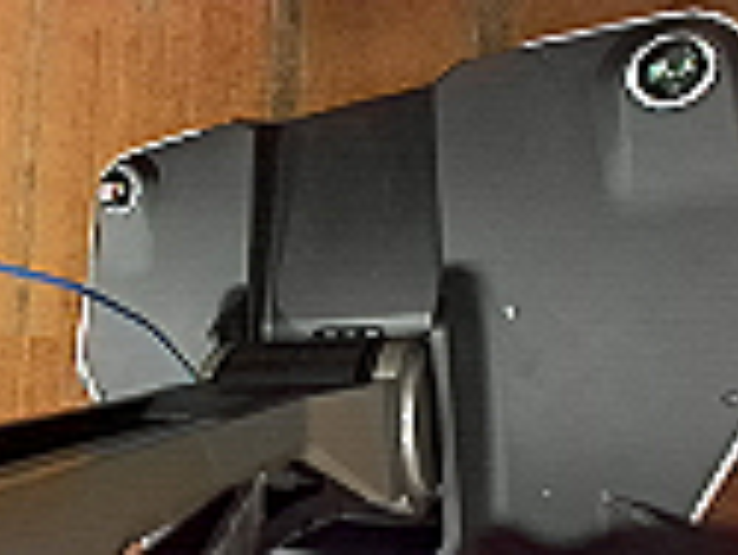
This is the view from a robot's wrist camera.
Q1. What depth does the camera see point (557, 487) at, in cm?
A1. 37.3 cm

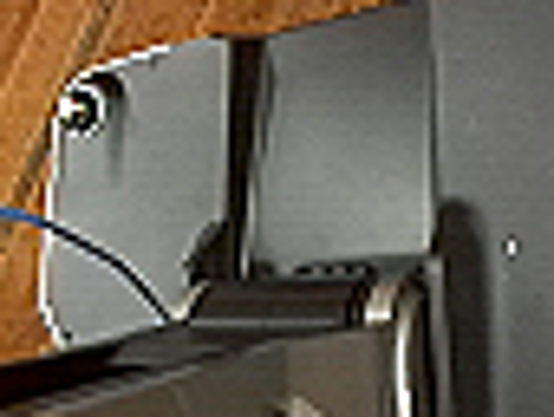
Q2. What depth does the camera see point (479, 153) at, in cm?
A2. 41.3 cm

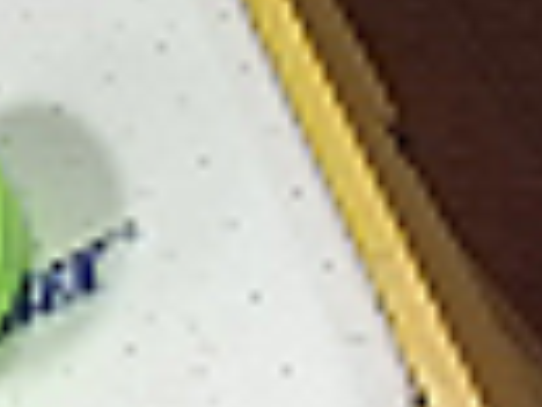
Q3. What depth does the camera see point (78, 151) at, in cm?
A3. 35.9 cm

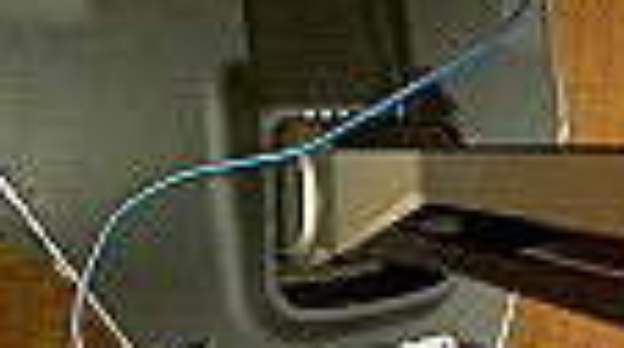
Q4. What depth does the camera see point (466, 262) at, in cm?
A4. 28.2 cm

